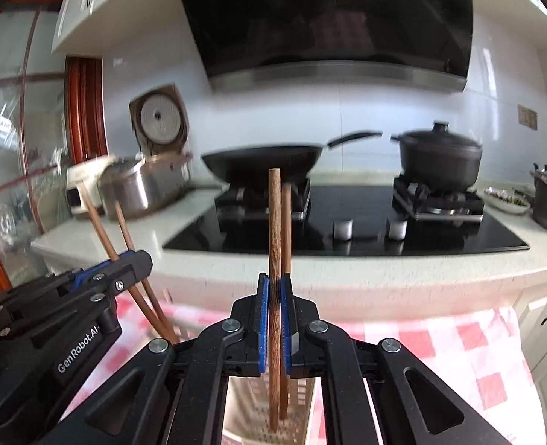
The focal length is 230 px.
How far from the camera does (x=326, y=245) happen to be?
1.296 ft

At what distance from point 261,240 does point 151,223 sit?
0.351m

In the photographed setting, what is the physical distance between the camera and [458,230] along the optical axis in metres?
0.384

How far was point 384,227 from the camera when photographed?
0.427m

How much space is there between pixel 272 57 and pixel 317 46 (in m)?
0.142

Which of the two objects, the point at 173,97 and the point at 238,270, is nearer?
the point at 238,270

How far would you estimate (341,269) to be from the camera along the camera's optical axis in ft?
1.080

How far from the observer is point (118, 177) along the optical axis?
55.7 cm

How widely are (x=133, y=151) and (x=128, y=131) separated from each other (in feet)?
0.360

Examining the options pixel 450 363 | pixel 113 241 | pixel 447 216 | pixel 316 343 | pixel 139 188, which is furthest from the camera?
pixel 139 188

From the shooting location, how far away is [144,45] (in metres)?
0.720

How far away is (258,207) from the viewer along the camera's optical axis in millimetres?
541

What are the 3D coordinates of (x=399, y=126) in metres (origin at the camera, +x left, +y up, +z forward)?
(-0.454, 0.346, 0.697)

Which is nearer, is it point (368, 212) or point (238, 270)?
point (238, 270)

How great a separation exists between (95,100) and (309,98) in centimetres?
109.8

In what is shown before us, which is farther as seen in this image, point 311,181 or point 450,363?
point 311,181

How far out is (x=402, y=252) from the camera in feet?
1.125

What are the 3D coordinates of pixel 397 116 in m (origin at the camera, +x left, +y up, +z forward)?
(-0.442, 0.378, 0.686)

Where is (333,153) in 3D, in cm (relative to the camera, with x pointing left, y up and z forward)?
(-21.5, 24.8, 79.5)

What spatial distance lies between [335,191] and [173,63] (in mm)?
846

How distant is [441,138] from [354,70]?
1.207 ft

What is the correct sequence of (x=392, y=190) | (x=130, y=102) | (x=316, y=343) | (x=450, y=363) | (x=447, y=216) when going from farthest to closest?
(x=130, y=102), (x=392, y=190), (x=447, y=216), (x=450, y=363), (x=316, y=343)

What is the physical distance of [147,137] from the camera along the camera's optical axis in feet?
2.674
